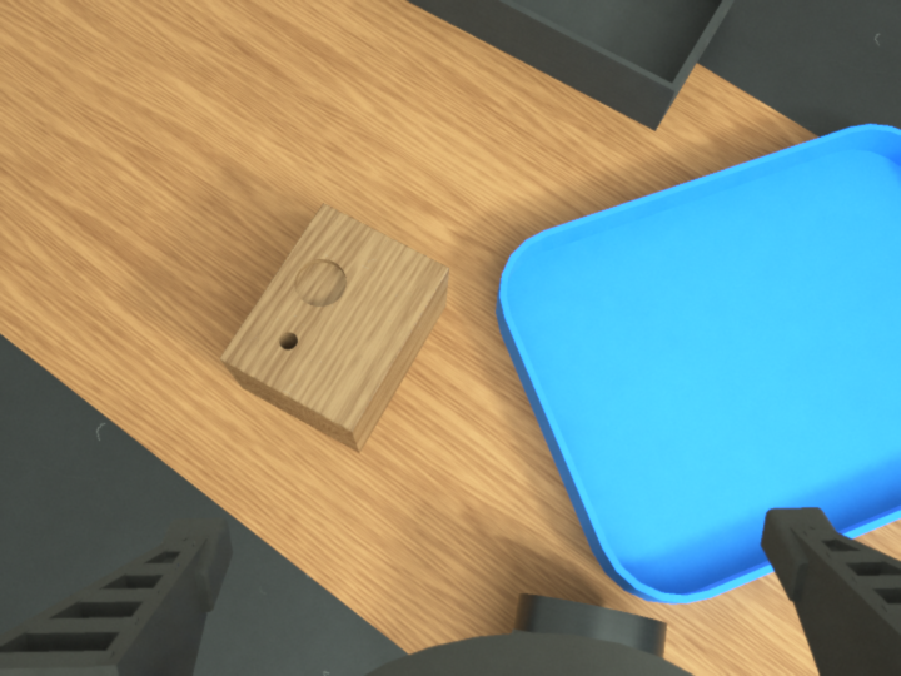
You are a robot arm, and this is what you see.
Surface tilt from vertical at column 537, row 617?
38 degrees.

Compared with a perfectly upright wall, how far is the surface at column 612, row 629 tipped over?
85 degrees.

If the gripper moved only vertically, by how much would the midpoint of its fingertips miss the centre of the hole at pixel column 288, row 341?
125 mm.

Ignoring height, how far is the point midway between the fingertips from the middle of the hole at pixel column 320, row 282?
143 mm.

